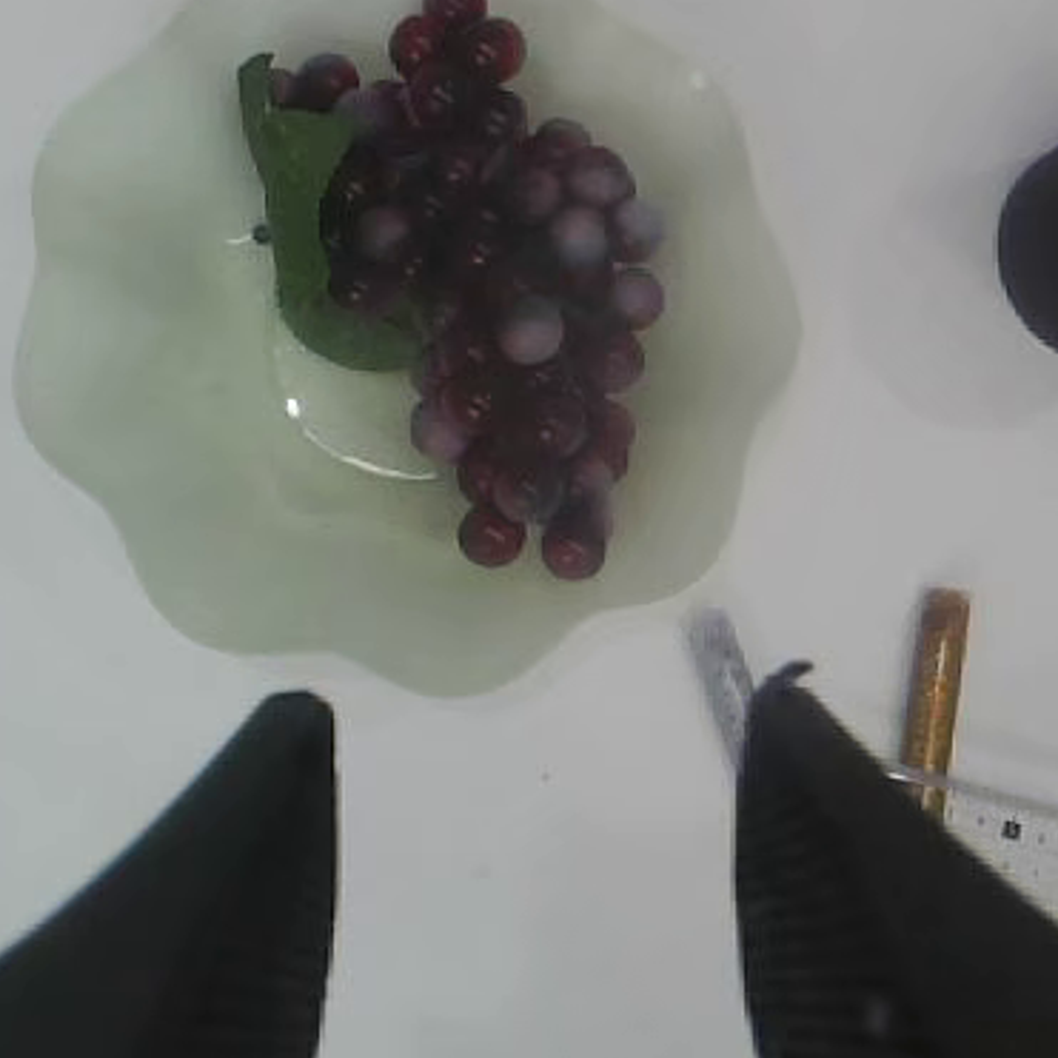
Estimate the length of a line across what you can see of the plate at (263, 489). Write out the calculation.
Real size ≈ 21.1 cm
Edge pixels: (35, 228), (776, 387)
Size in pixels = √((776 - 35)² + (387 - 228)²) = 758 px
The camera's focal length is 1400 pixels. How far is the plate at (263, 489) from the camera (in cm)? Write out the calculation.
Distance = focal length · real size / size in pixels = 1400 · 21.1 / 758 = 39.0 cm
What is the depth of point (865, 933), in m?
0.084
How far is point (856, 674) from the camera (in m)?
0.443
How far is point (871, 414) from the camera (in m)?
0.457
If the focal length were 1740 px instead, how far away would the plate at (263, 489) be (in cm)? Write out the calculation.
Distance = focal length · real size / size in pixels = 1740 · 21.1 / 758 = 48.4 cm
